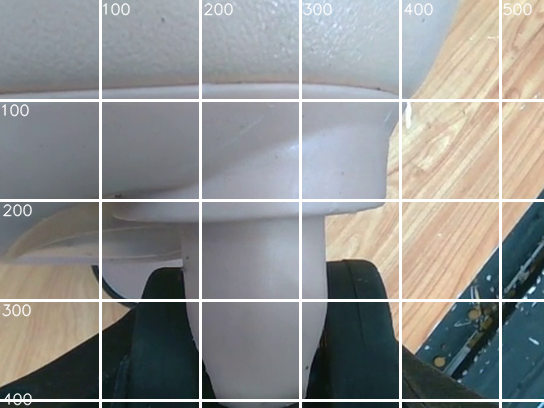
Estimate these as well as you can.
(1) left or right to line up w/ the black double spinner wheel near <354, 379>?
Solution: Right.
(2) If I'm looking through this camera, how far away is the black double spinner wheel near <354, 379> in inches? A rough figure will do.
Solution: ~3 inches.
